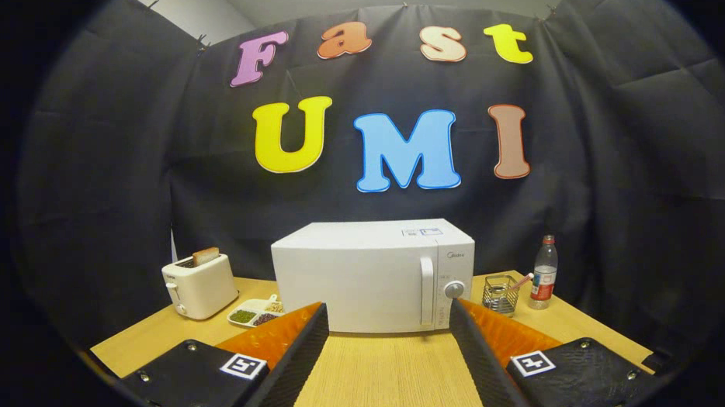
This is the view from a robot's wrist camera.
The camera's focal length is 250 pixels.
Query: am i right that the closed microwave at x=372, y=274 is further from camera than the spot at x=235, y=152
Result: No
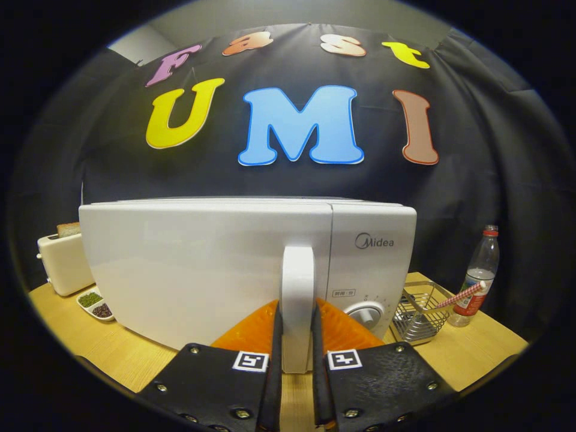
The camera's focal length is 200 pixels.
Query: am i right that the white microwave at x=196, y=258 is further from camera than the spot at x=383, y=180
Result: No
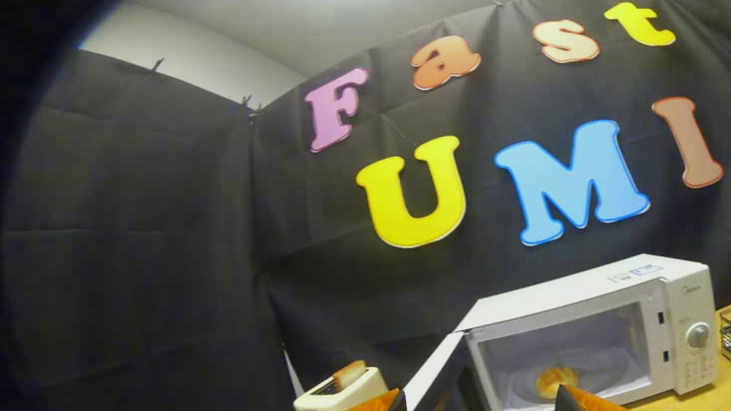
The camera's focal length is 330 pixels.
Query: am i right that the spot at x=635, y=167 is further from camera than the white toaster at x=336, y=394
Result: Yes
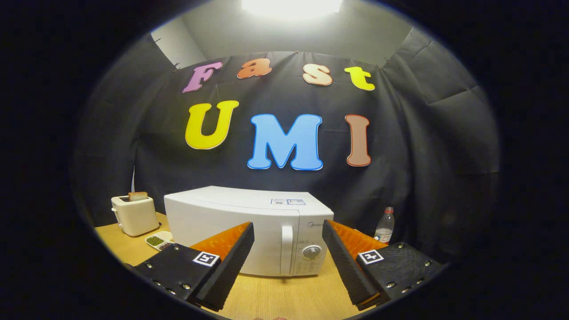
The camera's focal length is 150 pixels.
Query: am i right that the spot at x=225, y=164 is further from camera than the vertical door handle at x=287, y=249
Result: Yes
